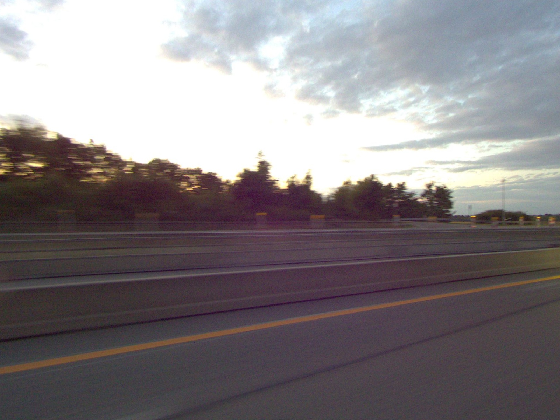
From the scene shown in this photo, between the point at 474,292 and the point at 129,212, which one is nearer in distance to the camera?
the point at 474,292

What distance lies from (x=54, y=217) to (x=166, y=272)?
23.2m

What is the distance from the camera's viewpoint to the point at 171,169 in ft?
182

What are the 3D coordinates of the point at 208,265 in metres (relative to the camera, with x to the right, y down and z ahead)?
(-1.90, 1.42, 9.19)

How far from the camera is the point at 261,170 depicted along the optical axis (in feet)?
129

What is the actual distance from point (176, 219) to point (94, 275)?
24.2 meters

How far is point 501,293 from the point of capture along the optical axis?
6351 mm

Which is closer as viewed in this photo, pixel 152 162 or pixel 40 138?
pixel 40 138

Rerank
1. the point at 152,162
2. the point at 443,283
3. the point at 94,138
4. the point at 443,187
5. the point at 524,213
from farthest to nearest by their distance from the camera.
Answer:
the point at 524,213 → the point at 443,187 → the point at 152,162 → the point at 94,138 → the point at 443,283

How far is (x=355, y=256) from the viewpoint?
36.5ft

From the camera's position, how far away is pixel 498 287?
22.5 ft

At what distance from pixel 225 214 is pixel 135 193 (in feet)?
27.5

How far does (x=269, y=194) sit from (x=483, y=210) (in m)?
46.5

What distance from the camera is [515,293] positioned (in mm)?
6409

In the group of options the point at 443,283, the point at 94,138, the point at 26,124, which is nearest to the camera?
the point at 443,283

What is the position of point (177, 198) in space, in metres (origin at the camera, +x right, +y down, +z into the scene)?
(-9.99, -1.12, 33.98)

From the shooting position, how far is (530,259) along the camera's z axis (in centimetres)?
916

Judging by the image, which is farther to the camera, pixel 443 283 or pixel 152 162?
pixel 152 162

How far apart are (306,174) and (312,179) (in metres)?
1.09

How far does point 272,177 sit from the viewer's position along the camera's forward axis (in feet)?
130

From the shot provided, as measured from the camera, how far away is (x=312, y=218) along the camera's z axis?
40.6 m

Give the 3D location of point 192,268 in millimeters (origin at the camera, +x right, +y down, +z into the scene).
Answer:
(-2255, 1465, 8951)

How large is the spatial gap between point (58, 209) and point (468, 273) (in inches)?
1142
